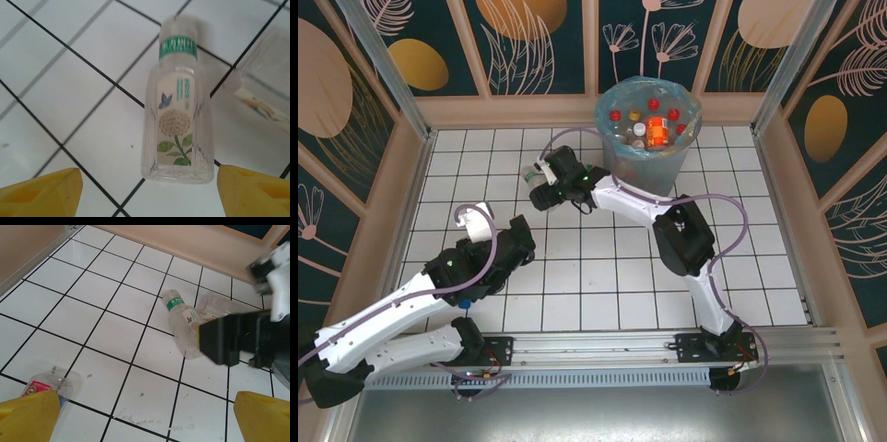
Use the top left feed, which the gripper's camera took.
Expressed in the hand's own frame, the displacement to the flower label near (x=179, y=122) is 2.5 cm to the right, 0.2 cm up and 5.3 cm forward.
